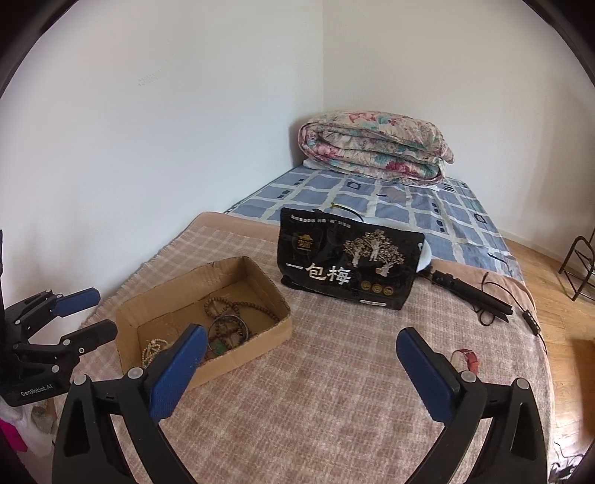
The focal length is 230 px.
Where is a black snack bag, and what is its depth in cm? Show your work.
Pixel: (350, 263)
Edges: (277, 243), (418, 274)
Size in pixels = sqrt((418 - 277)**2 + (274 - 243)**2) = 144 px
Real size ~ 24.2 cm
Distance from the camera = focal length * real size / size in pixels = 230 * 24.2 / 144 = 38.7 cm
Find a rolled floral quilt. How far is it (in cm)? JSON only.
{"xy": [376, 147], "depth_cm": 93.7}
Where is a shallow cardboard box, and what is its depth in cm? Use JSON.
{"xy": [281, 328], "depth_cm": 30.1}
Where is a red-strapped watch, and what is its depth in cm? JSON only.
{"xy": [469, 358], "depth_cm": 23.3}
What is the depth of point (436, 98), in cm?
96.9
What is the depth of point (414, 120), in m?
0.82
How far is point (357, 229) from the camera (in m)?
0.34
